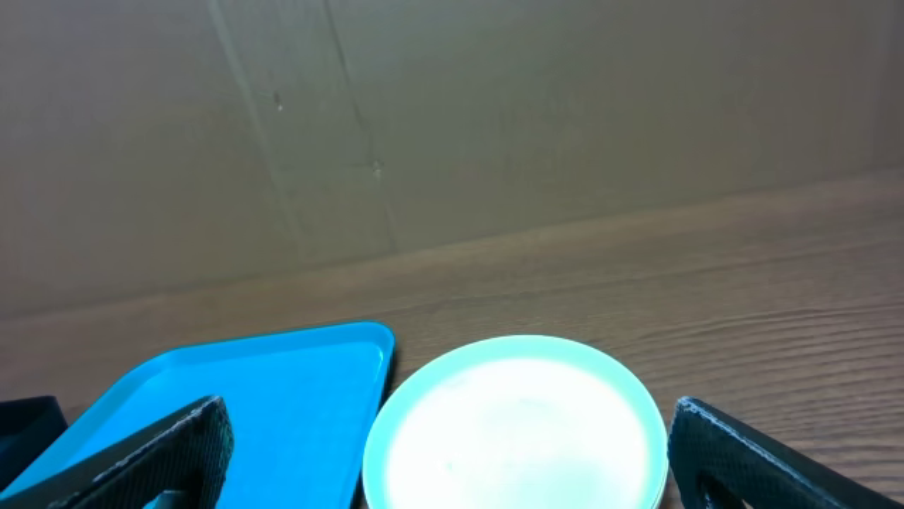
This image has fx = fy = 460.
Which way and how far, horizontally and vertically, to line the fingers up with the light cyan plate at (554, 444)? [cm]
I'd say 6.8 cm right and 16.6 cm down.

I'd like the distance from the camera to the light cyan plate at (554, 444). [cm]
Approximately 29.8 cm.

